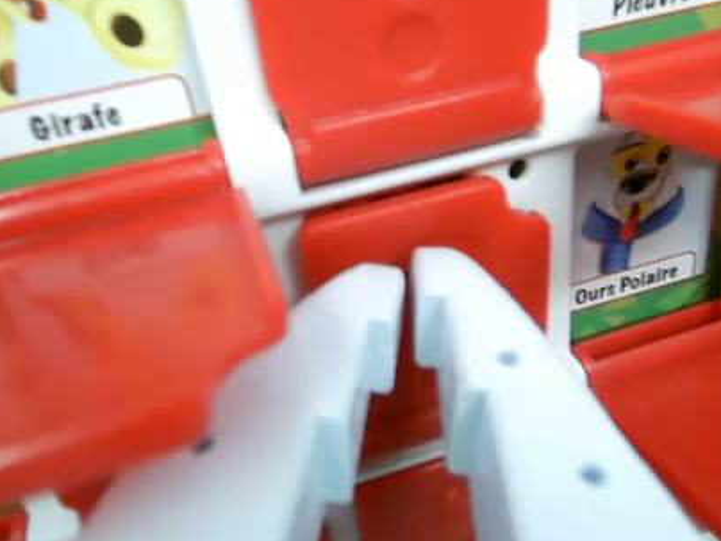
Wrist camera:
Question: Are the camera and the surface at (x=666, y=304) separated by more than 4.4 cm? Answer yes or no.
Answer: Yes.

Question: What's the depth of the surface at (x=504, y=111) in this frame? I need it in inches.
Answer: 2.4 in.

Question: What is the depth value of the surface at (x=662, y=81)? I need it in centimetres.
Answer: 6.2 cm.

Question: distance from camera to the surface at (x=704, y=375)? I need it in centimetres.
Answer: 8.3 cm.

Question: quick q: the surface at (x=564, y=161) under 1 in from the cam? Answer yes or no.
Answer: No.

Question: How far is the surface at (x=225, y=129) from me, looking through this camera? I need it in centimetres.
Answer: 5.6 cm.

